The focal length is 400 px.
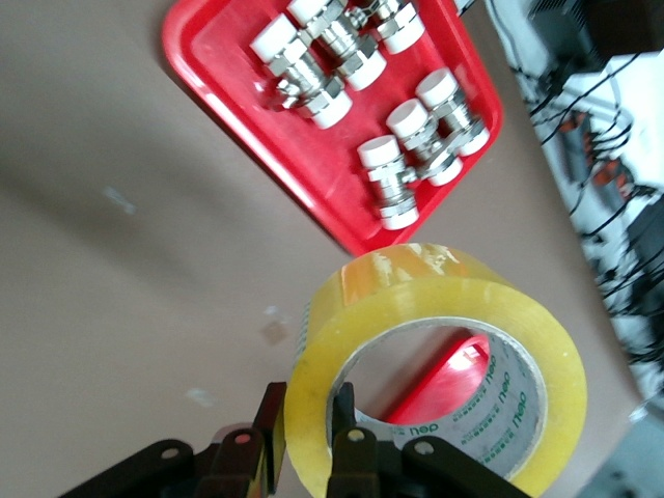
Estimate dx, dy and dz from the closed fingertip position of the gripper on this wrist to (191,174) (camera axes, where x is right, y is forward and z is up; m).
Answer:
(-0.130, 0.228, 0.139)

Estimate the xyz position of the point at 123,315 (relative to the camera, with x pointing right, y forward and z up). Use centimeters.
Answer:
(-21.5, 40.7, -6.4)

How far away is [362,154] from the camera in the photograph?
0.44 metres

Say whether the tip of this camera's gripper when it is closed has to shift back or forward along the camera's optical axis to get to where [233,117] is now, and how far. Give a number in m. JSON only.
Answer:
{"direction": "forward", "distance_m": 0.212}

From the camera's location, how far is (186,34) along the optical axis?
341 millimetres

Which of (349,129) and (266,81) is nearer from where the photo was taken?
(266,81)

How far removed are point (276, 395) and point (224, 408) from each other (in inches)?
15.37

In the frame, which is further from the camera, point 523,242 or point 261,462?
point 523,242

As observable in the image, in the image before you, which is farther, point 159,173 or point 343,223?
point 343,223

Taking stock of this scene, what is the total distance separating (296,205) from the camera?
451 millimetres

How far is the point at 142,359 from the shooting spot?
431 millimetres

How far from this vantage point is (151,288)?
1.349ft

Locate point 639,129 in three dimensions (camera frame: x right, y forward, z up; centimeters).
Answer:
(50.6, 66.3, 20.7)

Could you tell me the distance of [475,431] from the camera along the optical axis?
18.2 cm

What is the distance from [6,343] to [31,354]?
2.2 cm

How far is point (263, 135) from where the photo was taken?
0.40 metres

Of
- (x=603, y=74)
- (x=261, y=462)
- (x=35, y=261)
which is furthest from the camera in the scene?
(x=603, y=74)

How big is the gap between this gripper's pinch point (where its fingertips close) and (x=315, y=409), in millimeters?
23

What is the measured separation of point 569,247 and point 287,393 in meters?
0.70

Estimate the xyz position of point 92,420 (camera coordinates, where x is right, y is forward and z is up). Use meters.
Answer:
(-0.260, 0.428, -0.180)

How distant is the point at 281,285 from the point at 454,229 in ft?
0.85

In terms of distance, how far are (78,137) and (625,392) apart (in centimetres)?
120.6

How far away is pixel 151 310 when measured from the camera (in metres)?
0.42

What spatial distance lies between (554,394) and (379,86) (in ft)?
1.26

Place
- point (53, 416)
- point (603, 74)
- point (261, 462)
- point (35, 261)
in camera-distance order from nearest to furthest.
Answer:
point (261, 462) → point (35, 261) → point (53, 416) → point (603, 74)

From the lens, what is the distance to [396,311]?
0.446ft

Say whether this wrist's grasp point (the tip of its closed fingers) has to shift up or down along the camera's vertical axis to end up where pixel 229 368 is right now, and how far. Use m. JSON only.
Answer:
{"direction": "down", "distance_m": 0.076}
